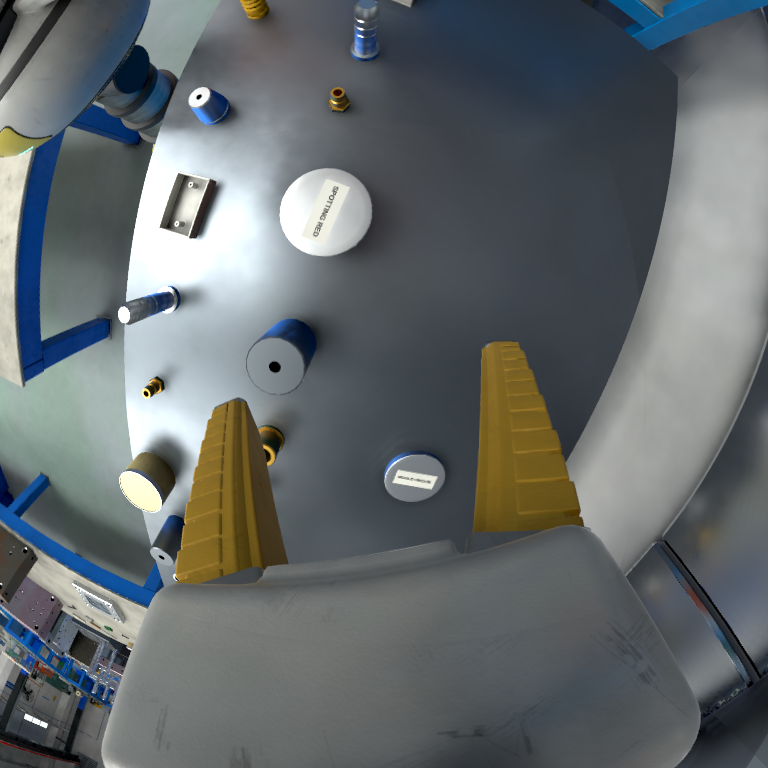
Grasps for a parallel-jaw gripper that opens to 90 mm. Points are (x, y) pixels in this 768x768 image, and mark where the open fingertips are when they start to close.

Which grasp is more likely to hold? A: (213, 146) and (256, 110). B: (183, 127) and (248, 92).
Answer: B

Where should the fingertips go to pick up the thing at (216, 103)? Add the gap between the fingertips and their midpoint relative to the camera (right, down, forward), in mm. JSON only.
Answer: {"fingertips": [[195, 129], [234, 91]], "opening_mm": 52, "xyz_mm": [-161, -259, 209]}

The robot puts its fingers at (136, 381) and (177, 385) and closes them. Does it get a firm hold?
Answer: Yes

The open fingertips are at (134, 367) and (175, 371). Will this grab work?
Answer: No

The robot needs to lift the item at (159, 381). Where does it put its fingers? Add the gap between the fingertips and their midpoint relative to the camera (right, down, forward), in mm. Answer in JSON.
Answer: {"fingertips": [[139, 392], [175, 376]], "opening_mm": 62, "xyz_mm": [-257, 1, 314]}

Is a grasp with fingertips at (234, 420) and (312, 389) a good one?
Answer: No

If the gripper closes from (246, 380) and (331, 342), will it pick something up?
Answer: Yes

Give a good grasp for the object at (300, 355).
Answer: [[250, 330], [316, 377]]

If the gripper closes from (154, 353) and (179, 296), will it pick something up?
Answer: No

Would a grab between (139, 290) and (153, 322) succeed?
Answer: Yes

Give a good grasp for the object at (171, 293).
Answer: [[141, 276], [151, 336]]

